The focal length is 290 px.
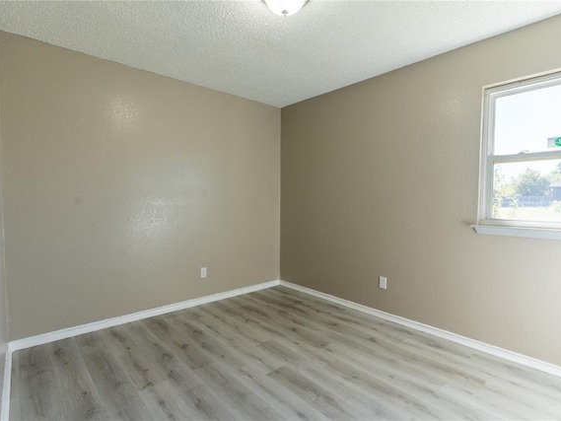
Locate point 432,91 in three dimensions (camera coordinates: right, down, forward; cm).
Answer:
(141, -111, 273)

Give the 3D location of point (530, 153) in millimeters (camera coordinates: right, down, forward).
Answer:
(1928, -441, 2266)

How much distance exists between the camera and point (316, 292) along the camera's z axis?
3851mm

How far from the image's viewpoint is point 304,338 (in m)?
2.69

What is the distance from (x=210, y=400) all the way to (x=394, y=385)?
124cm

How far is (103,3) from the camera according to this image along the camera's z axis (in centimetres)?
201

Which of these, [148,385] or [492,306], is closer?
[148,385]

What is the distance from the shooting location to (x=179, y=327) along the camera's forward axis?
2887 mm

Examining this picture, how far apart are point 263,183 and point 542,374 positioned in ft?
11.0

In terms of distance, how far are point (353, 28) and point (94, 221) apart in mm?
2828

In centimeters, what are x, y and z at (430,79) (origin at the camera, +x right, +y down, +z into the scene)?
(139, -122, 274)

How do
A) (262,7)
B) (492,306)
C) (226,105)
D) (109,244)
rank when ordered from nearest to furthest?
(262,7) < (492,306) < (109,244) < (226,105)

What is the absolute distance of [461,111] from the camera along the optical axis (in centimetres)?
255

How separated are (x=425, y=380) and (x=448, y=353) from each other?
50cm

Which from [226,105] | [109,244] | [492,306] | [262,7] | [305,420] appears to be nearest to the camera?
[305,420]

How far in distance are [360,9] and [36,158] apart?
2.84m

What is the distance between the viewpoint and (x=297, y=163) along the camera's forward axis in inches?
162

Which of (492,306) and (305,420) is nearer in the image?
(305,420)

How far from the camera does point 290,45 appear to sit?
100 inches

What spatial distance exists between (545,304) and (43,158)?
417cm

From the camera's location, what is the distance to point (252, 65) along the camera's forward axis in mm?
2935

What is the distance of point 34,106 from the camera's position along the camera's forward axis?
2493 mm

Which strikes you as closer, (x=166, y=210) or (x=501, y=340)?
(x=501, y=340)
